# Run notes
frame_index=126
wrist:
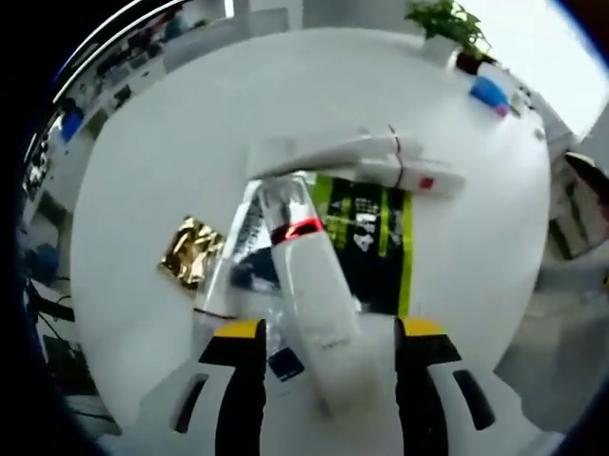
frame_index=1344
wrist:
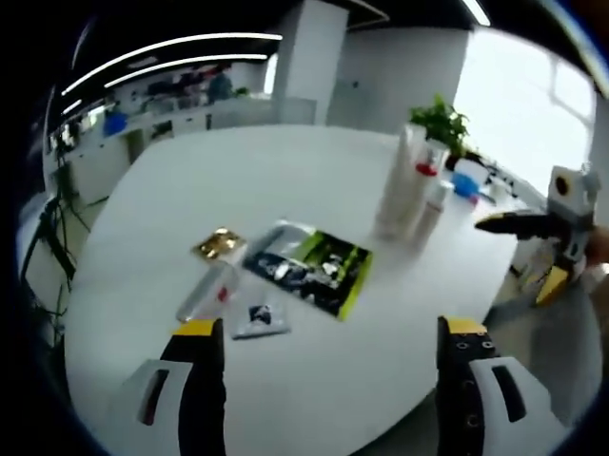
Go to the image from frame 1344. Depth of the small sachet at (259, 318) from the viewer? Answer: I'd say 7.4 inches.
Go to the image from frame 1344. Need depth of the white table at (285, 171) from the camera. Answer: Estimated at 18.9 inches.
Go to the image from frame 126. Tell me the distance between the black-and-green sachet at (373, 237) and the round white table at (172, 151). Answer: Around 11.5 inches, point to point.
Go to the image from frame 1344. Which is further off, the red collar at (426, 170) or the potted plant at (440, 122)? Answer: The potted plant is farther.
